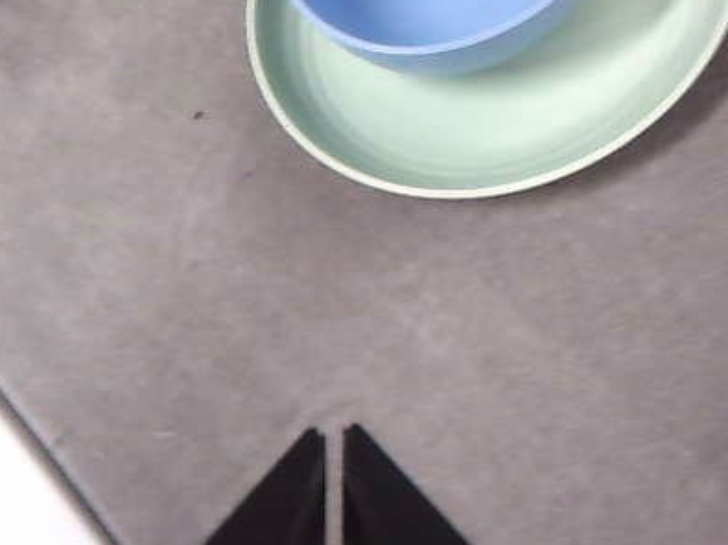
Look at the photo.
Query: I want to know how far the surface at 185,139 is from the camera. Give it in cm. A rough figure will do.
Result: 39 centimeters
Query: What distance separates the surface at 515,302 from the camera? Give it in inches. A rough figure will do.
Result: 13 inches
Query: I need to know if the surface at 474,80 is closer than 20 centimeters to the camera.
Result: no
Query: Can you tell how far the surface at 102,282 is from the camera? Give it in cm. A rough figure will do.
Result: 38 centimeters
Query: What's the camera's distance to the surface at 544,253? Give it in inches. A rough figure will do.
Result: 13 inches
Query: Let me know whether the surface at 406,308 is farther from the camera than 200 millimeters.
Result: yes
